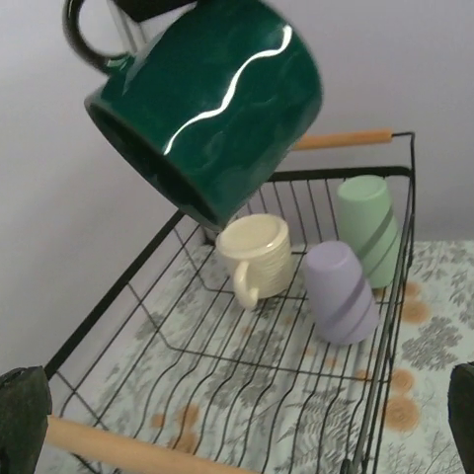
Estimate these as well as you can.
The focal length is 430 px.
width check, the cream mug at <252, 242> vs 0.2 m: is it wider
No.
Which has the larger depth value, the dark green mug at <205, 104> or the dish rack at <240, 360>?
The dish rack.
